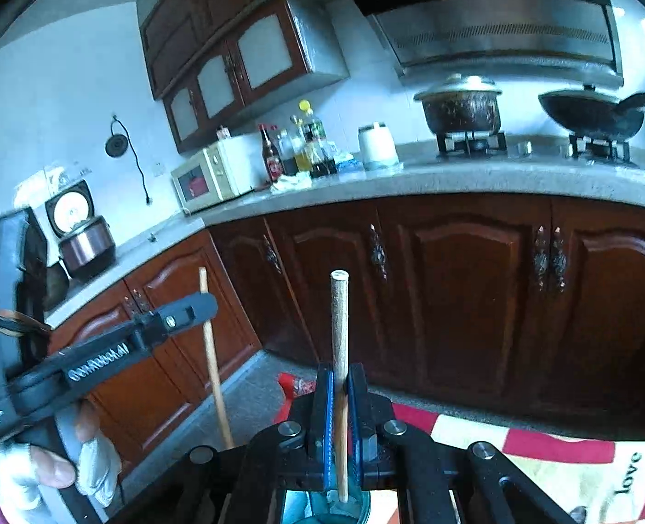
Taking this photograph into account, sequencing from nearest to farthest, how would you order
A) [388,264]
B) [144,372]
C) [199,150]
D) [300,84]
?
[388,264], [144,372], [300,84], [199,150]

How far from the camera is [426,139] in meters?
1.02

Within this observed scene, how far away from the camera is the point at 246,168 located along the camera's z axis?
4.225 feet

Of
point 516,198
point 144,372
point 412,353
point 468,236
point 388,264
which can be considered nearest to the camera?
point 516,198

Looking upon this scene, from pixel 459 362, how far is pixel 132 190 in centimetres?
173.9

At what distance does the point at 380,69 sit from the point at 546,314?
1072 mm

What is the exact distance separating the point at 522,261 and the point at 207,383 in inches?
50.46

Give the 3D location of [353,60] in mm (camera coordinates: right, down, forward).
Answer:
(122, -892, 1007)

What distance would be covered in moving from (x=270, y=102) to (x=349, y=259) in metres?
0.89

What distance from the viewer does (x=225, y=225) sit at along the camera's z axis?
41.92 inches

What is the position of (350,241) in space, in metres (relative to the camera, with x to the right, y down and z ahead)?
(0.075, -0.055, 0.760)

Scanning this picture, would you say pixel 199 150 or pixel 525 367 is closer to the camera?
pixel 525 367

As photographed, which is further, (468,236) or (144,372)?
(144,372)

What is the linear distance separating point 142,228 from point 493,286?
163.6 cm

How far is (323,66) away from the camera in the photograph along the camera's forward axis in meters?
0.91

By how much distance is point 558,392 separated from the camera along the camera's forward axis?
0.53 m

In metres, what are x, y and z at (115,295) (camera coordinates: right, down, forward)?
(-0.763, 0.093, 0.838)

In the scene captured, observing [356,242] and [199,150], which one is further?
[199,150]

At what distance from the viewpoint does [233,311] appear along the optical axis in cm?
126.7

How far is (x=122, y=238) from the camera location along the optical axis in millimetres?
1270

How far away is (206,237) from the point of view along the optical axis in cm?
115.0

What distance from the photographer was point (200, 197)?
137.4 centimetres

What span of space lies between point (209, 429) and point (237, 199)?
40.86 inches
